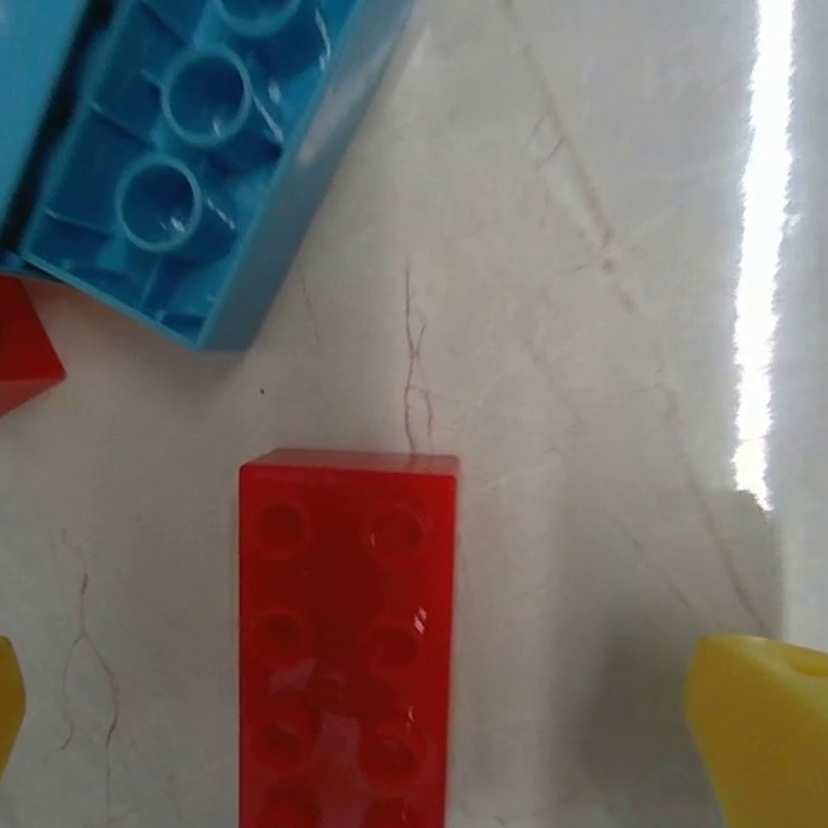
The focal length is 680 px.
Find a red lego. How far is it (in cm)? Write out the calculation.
Position in the image: (345, 621)
Edge pixels: (240, 639), (451, 639)
Size in the image = 451 - 240 = 211 px
Real size ≈ 3.1 cm
Distance = focal length · real size / size in the image = 680 · 3.1 / 211 = 10.0 cm
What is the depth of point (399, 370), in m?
0.112
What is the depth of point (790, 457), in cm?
10.1
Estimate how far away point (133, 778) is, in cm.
12.8
